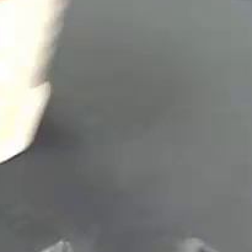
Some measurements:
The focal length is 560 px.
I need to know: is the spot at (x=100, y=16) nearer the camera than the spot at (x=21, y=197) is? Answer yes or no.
no
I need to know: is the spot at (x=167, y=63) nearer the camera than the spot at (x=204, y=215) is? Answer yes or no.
no
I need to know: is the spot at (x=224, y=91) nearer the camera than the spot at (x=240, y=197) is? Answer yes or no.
no
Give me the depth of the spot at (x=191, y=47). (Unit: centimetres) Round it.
39 cm
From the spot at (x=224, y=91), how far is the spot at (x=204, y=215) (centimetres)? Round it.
10 cm
